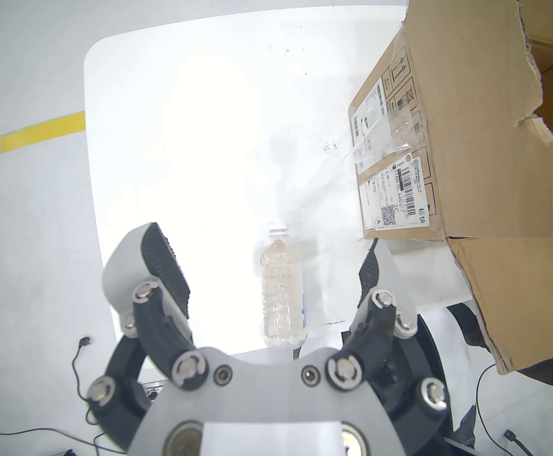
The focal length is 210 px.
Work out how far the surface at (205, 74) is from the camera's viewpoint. 13.7 inches
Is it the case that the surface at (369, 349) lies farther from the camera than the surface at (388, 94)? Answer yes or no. no
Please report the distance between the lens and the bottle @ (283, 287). 11.2 inches
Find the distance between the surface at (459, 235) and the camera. 6.8 inches
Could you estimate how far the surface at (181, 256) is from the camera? 13.3 inches
